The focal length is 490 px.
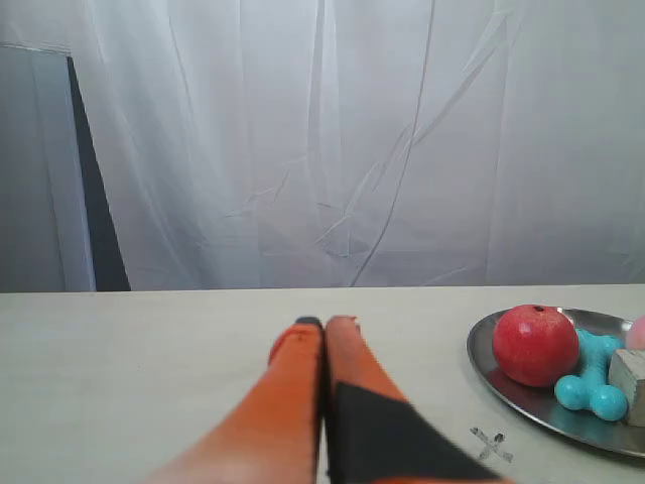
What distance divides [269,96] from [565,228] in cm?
55.4

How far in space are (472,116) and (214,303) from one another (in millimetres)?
490

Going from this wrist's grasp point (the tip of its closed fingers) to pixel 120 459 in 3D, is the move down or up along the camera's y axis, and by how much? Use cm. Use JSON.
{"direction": "down", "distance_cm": 16.2}

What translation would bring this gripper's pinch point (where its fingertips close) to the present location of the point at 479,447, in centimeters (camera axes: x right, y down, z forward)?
(13.0, 15.7, 29.7)

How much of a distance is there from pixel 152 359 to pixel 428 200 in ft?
1.65

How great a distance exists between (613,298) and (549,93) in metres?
0.33

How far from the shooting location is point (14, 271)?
0.92 metres

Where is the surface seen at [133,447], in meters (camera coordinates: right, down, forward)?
(-0.156, 0.190, 0.419)

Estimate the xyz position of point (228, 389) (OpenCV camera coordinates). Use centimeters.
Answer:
(-9.1, 16.8, 49.3)

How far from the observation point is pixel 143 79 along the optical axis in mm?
763

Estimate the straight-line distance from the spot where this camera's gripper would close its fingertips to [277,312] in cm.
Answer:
53.7

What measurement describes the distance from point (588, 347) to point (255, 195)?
1.711 feet

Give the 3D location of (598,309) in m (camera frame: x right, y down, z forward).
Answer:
(0.386, 0.124, 0.697)

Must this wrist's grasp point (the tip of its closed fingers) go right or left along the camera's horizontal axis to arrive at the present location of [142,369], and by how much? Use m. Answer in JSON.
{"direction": "left", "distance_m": 0.188}

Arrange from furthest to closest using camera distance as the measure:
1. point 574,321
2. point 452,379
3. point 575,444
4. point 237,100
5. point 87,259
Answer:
point 87,259, point 237,100, point 574,321, point 452,379, point 575,444

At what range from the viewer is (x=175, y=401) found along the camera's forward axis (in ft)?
1.56

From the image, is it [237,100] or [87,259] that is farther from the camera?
[87,259]

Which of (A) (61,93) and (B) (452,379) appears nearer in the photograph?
(B) (452,379)

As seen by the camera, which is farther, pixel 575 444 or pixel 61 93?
pixel 61 93

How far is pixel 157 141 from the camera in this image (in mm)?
795

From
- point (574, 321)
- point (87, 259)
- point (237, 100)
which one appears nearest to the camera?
point (574, 321)

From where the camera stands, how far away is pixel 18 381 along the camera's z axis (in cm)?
50.0

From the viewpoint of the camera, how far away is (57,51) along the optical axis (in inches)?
31.91

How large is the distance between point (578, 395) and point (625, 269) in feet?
1.95

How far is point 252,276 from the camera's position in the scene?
0.86m

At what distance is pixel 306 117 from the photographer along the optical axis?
0.78 m

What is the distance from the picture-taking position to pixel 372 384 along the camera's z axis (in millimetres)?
85
